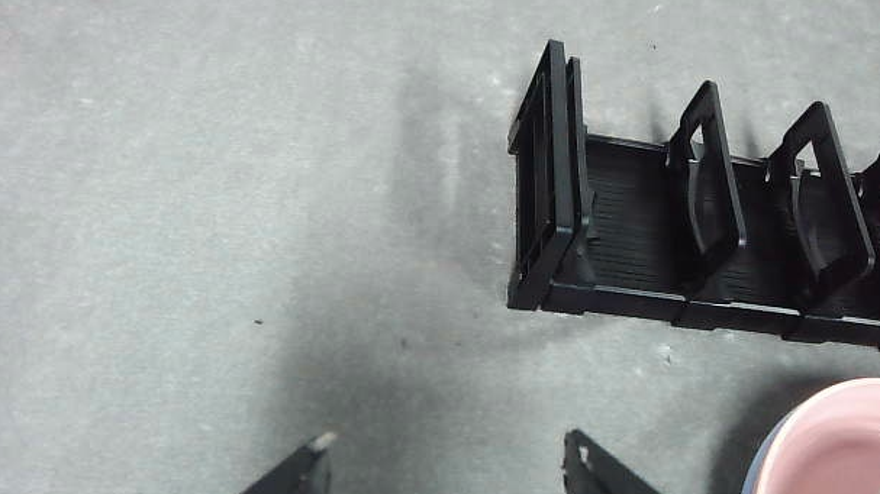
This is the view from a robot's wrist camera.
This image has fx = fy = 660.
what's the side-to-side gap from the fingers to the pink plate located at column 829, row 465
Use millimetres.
196 millimetres right.
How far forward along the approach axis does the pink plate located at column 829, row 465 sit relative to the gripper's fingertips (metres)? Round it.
0.18 metres.
